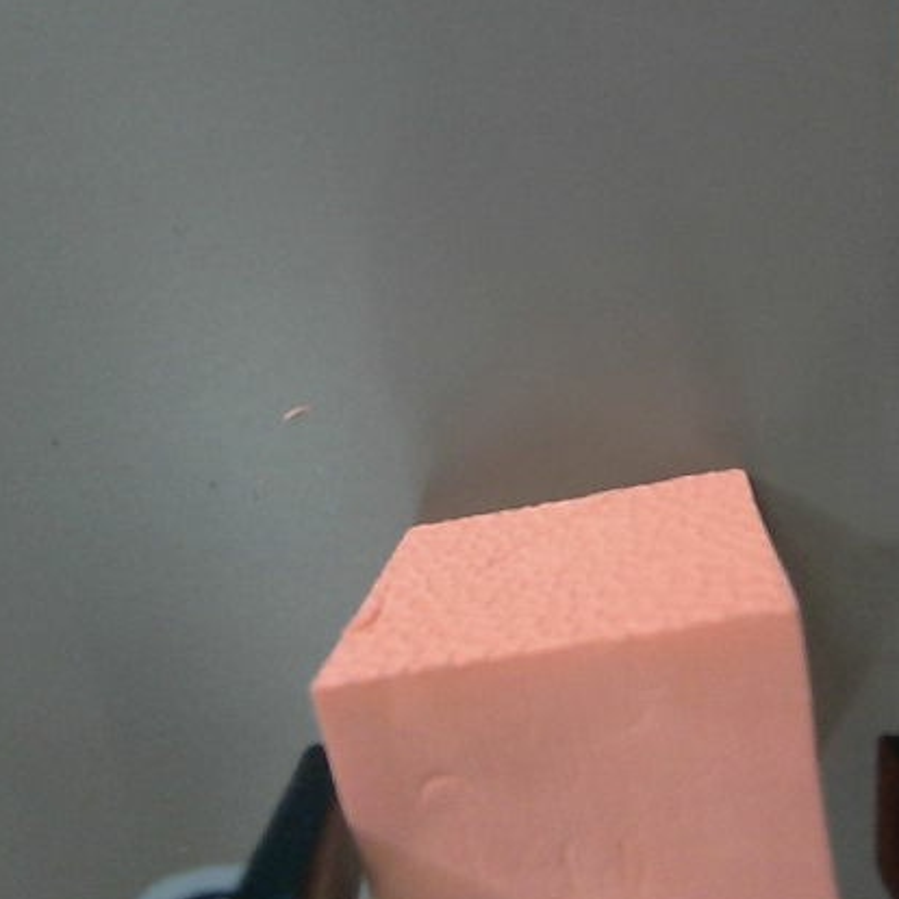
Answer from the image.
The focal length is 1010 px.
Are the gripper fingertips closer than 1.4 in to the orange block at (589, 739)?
no

